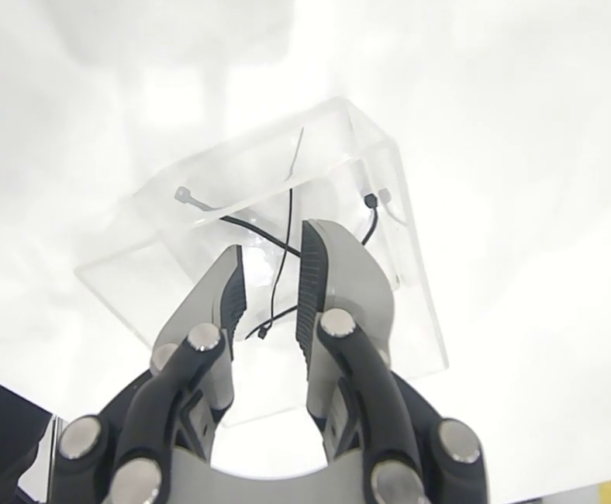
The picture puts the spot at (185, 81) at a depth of 0.10 m.
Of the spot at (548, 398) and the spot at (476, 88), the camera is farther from the spot at (548, 398).
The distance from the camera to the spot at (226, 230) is 0.14 m.
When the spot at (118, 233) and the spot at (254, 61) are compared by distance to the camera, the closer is the spot at (254, 61).
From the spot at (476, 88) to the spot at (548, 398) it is 0.21 m.
